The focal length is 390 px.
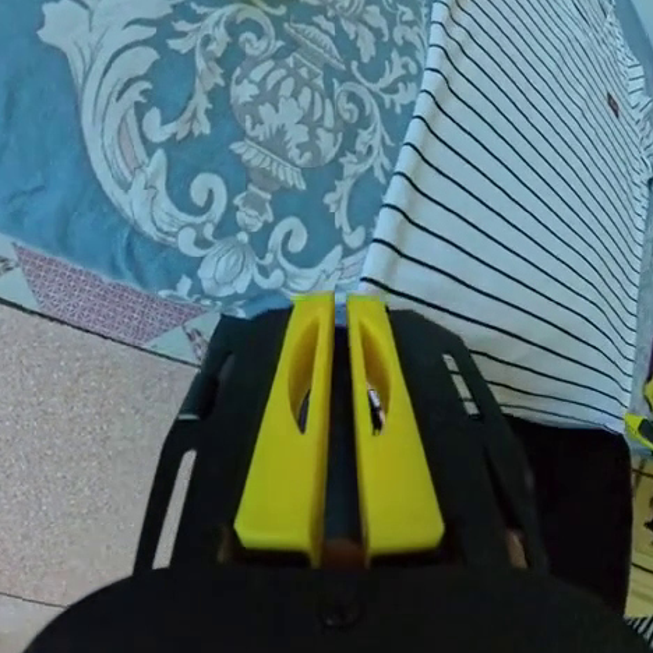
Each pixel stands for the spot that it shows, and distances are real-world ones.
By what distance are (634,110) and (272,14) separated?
3.077 feet

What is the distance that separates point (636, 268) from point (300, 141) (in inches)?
32.88

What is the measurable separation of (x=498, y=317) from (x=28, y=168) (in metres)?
0.43

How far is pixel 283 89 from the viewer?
0.843ft

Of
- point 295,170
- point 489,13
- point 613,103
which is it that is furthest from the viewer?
point 613,103

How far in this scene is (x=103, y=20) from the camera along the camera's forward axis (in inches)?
7.13

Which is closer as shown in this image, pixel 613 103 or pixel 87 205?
pixel 87 205

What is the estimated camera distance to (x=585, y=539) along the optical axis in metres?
0.59

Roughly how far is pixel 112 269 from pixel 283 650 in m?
0.25

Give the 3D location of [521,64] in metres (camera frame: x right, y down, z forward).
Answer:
(0.256, -0.345, 0.410)

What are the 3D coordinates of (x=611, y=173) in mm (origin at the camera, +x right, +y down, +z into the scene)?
(544, -289, 593)

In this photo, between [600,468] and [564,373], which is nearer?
[564,373]

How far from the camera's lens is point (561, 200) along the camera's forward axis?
47.5 cm

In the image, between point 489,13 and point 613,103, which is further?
point 613,103

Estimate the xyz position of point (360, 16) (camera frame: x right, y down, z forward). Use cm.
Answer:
(2.8, -27.4, 28.1)

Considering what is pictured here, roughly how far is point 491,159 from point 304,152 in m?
0.23

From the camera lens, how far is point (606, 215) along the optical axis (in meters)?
0.58

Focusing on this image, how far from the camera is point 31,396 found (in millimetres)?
778

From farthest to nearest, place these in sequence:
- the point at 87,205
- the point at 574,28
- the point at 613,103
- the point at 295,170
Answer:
the point at 613,103 → the point at 574,28 → the point at 295,170 → the point at 87,205

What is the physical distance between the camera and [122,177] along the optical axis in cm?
21.1

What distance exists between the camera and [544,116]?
44.5cm

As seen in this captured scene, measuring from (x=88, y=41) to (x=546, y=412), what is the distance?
668 millimetres

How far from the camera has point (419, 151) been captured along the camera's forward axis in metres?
0.32
